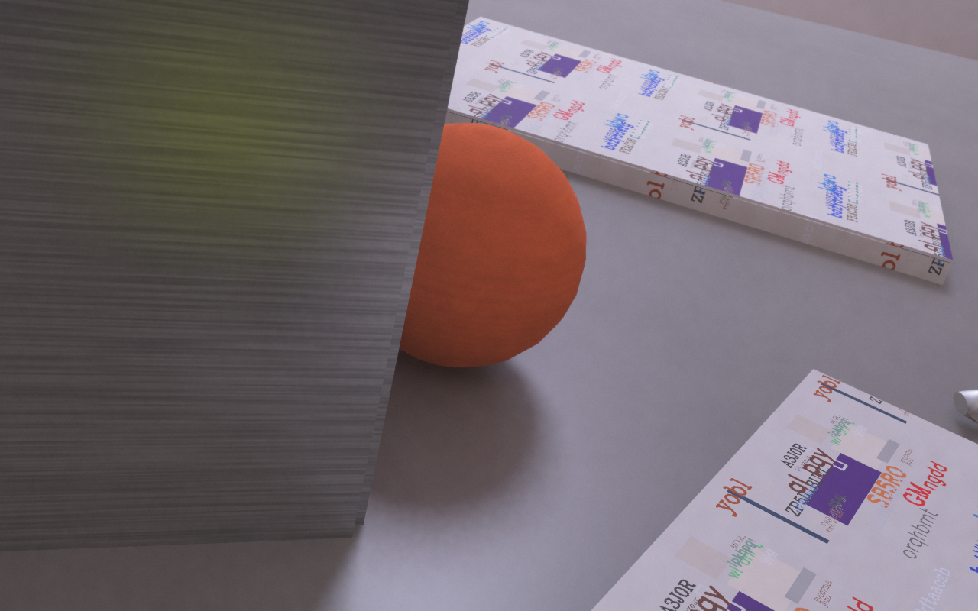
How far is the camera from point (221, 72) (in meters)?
0.161

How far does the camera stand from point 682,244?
373 mm

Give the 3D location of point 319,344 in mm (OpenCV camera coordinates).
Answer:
(-28, 6, 188)

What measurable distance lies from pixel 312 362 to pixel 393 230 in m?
0.027

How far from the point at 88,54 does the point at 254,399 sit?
6.3 cm

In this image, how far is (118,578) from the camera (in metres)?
0.190

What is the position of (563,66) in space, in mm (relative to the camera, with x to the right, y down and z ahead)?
(33, -105, 502)

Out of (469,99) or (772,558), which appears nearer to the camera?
(772,558)

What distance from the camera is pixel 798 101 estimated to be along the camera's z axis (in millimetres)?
572

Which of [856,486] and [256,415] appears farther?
[856,486]

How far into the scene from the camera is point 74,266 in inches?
6.66

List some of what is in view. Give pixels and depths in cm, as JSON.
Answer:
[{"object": "ball", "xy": [493, 250], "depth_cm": 23.9}]

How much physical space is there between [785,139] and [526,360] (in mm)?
236

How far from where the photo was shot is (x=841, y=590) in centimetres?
19.0

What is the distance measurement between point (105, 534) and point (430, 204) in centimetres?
9.2

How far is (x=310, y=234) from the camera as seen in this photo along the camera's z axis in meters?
0.178

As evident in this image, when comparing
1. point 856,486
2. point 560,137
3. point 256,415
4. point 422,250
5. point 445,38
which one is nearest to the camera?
point 445,38

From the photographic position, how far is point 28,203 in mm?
162
